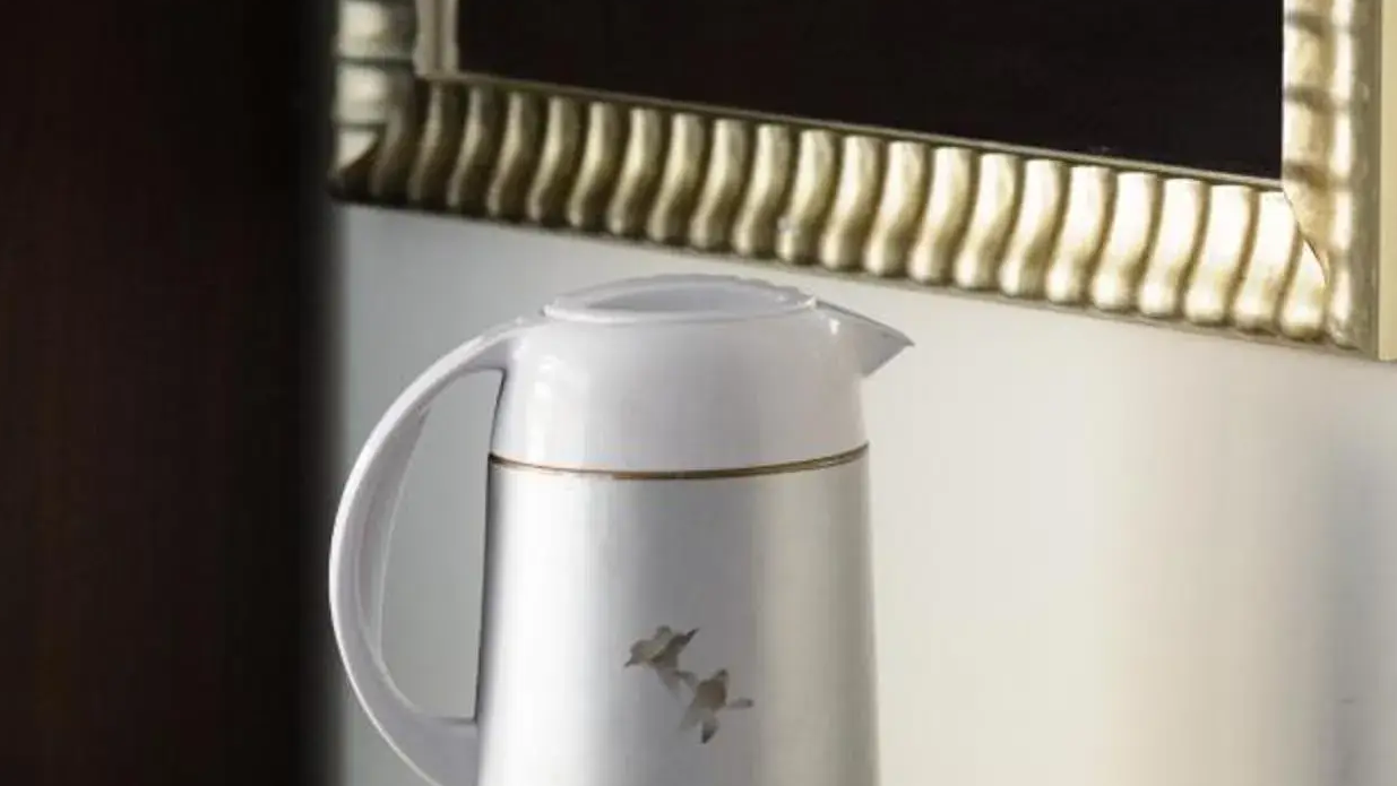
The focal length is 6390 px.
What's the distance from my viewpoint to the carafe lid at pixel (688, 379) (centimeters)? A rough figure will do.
The carafe lid at pixel (688, 379) sits about 200 cm away.
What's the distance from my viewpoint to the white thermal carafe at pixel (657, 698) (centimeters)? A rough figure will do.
The white thermal carafe at pixel (657, 698) sits about 202 cm away.
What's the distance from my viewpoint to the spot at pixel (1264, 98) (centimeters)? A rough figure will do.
The spot at pixel (1264, 98) sits about 213 cm away.
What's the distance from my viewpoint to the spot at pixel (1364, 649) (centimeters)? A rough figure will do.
The spot at pixel (1364, 649) sits about 217 cm away.
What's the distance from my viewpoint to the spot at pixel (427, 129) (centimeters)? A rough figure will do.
The spot at pixel (427, 129) sits about 245 cm away.
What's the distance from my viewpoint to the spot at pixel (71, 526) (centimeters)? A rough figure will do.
The spot at pixel (71, 526) sits about 249 cm away.
